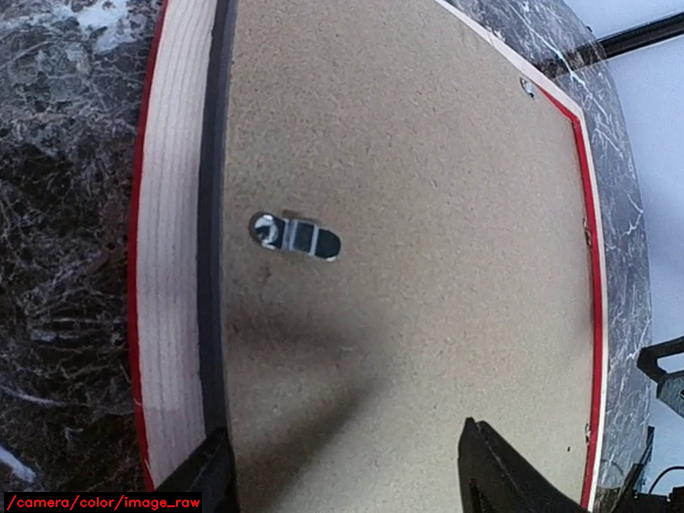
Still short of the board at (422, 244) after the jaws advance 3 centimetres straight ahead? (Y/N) Y
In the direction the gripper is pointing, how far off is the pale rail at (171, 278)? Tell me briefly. Roughly 2.4 centimetres.
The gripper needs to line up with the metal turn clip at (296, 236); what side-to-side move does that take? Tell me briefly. Roughly 1.6 centimetres left.
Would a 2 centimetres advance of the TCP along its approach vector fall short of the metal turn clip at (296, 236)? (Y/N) Y
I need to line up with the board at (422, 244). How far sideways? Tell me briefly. Looks like 2.8 centimetres right.
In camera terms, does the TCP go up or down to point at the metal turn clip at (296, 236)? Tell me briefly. Up, in the image.
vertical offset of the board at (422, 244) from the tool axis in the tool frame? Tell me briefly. About 2.0 centimetres up.
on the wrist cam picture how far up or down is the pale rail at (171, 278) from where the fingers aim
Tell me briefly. A correction of 3.6 centimetres up.
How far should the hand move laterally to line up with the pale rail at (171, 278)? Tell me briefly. About 4.8 centimetres left.
